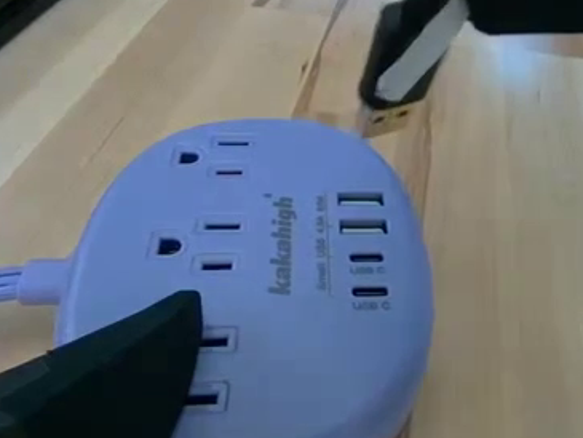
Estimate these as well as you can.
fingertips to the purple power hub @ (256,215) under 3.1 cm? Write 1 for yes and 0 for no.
0
